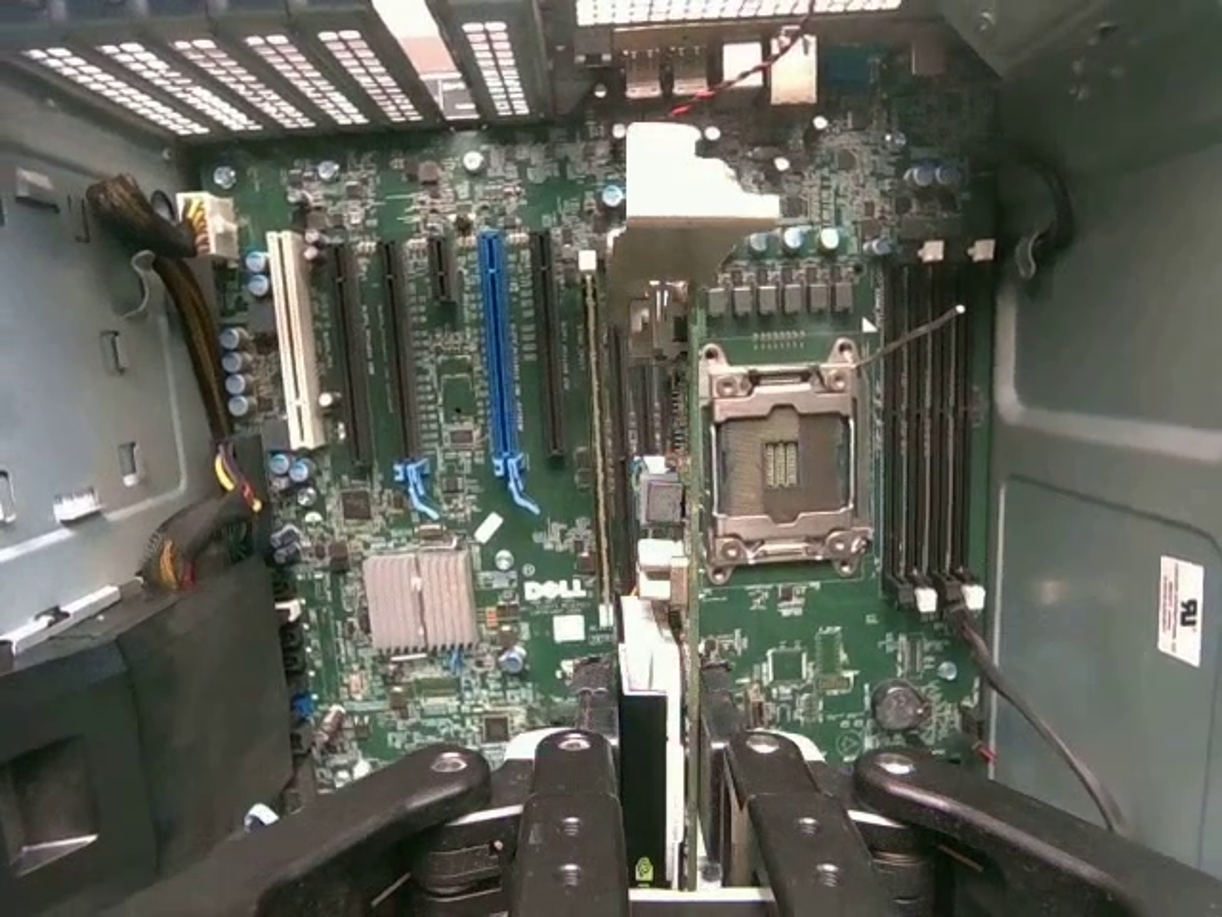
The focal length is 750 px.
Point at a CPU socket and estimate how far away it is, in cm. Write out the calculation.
Position in the image: (787, 444)
Opposite edges: (782, 366), (791, 561)
Apparent size = sqrt((791 - 782)**2 + (561 - 366)**2) = 195 px
Physical size ~ 8.3 cm
Depth = focal length * physical size / apparent size = 750 * 8.3 / 195 = 31.9 cm
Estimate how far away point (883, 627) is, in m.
0.34
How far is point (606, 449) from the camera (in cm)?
31.7
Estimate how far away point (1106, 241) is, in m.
0.25
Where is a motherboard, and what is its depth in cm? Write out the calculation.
Position in the image: (489, 463)
Opposite edges: (261, 436), (986, 396)
Apparent size = sqrt((986 - 261)**2 + (436 - 396)**2) = 726 px
Physical size ~ 30.7 cm
Depth = focal length * physical size / apparent size = 750 * 30.7 / 726 = 31.7 cm
